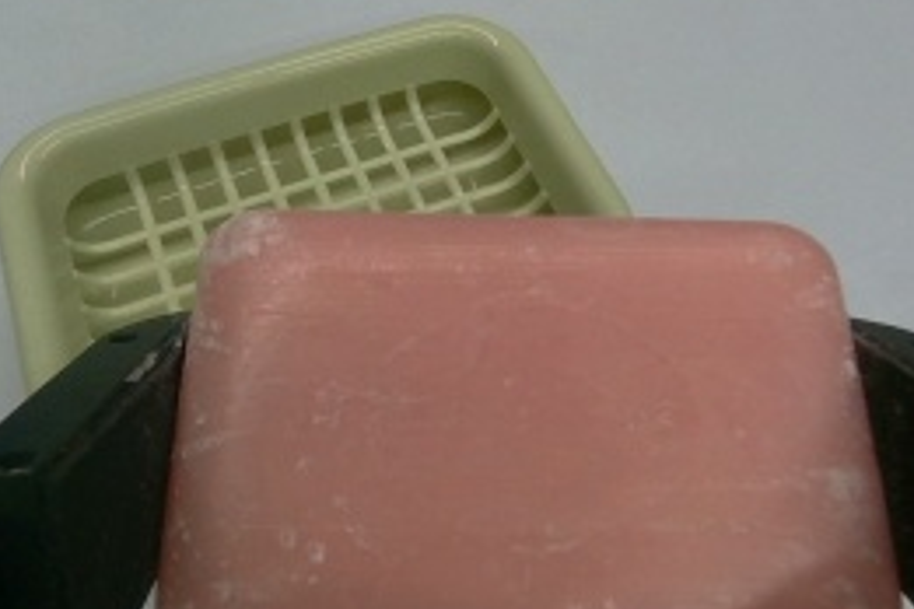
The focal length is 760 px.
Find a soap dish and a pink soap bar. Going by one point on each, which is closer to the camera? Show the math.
Soap dish: at (404, 120), depth ≈ 18.8 cm
Pink soap bar: at (523, 467), depth ≈ 7.3 cm
Depths: 7.3 < 18.8
Answer: pink soap bar
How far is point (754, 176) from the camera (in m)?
0.206
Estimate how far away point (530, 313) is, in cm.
7.8
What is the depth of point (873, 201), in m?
0.203
